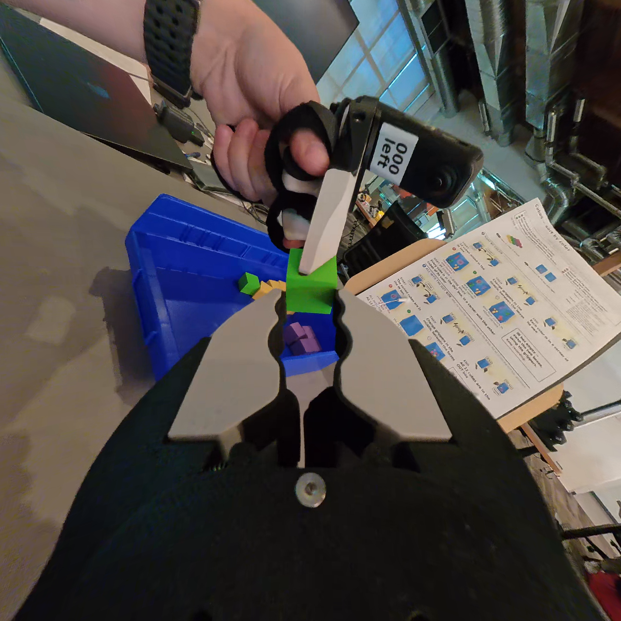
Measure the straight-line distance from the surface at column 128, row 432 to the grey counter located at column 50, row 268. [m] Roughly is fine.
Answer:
approximately 0.30 meters
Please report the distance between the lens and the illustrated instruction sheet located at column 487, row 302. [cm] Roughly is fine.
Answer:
approximately 46 centimeters
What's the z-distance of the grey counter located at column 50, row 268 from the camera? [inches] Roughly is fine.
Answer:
approximately 10 inches
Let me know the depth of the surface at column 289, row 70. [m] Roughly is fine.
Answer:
approximately 0.16 meters
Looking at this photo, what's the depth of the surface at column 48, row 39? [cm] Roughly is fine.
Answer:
approximately 52 centimeters
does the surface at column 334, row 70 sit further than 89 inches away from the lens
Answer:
yes
